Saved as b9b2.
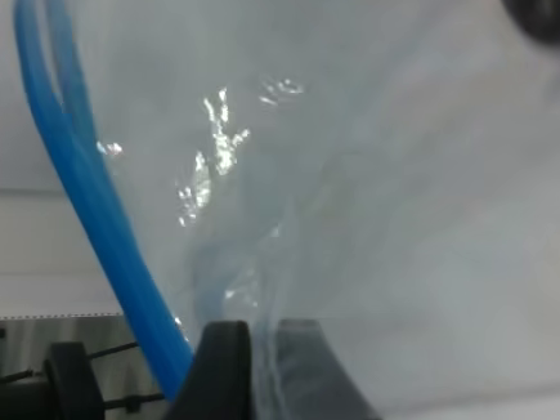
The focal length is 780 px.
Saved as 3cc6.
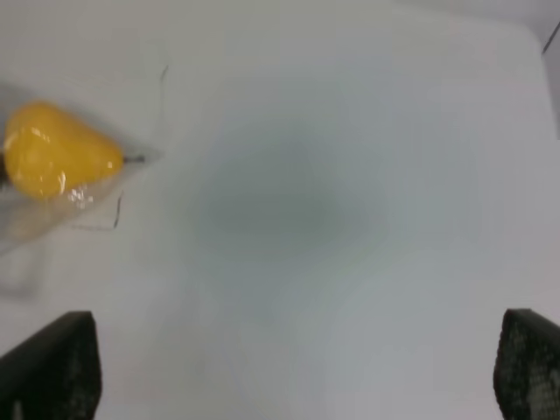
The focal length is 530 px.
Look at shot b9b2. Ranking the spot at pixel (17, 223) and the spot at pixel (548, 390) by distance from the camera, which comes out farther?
The spot at pixel (17, 223)
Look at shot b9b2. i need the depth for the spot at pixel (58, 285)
Approximately 5.3 ft
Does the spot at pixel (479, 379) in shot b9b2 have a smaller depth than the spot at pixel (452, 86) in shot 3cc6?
Yes
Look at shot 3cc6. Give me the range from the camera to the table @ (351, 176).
Approximately 1.7 ft
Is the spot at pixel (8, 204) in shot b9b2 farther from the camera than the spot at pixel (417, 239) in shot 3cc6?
Yes
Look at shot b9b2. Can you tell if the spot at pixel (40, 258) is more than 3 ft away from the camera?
Yes
